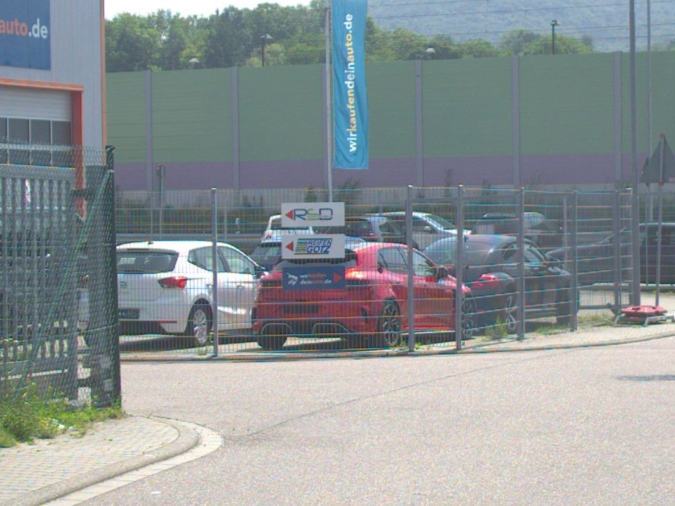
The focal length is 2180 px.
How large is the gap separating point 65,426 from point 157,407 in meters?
3.61

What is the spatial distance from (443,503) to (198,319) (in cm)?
1742

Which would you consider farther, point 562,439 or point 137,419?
point 137,419

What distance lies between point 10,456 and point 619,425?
199 inches

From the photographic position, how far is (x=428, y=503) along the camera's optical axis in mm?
11724

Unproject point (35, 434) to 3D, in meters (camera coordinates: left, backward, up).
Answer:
(2.02, -14.53, -1.21)

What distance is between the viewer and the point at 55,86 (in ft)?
178

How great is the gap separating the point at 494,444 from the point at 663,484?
2.18 meters

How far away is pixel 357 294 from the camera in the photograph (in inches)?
1094

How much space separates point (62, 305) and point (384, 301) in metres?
11.3

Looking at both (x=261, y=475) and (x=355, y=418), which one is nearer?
(x=261, y=475)

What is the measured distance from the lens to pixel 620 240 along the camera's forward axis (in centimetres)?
3380

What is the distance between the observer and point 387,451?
1460 cm

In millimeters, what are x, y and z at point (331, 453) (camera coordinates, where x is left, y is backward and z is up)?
(37, -14321, -1311)

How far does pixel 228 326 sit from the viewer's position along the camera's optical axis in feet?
97.2

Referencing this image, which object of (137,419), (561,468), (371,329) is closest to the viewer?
(561,468)

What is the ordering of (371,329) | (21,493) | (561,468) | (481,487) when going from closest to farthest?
(21,493), (481,487), (561,468), (371,329)

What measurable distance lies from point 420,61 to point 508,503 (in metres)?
68.3

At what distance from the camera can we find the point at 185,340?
1182 inches

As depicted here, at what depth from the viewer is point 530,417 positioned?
17.0m

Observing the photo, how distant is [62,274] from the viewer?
1701 centimetres

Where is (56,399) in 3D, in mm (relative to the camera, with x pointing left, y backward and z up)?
(2032, -15739, -1050)

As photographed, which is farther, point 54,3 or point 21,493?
point 54,3
